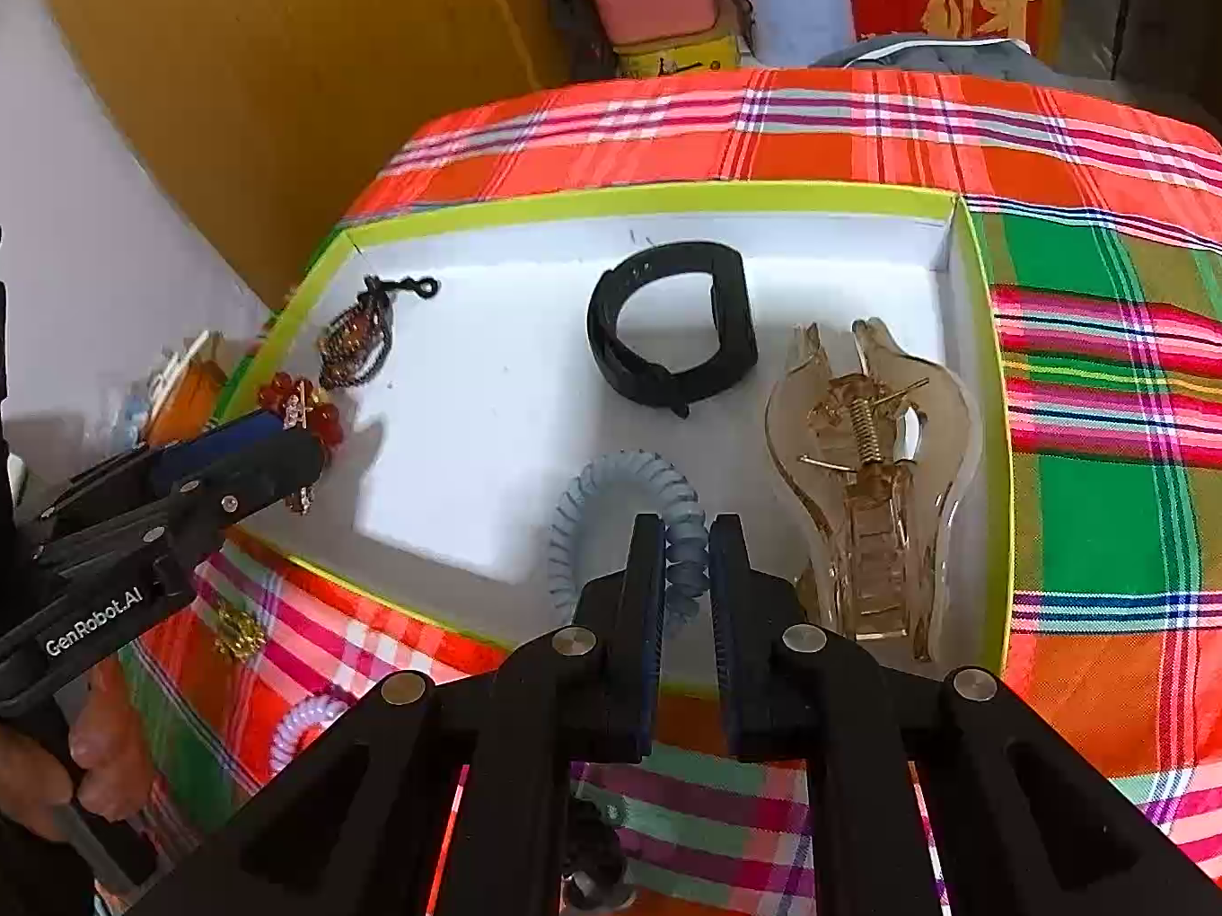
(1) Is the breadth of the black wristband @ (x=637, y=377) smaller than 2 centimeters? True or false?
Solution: False.
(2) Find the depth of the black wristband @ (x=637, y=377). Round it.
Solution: 16 centimeters from the camera.
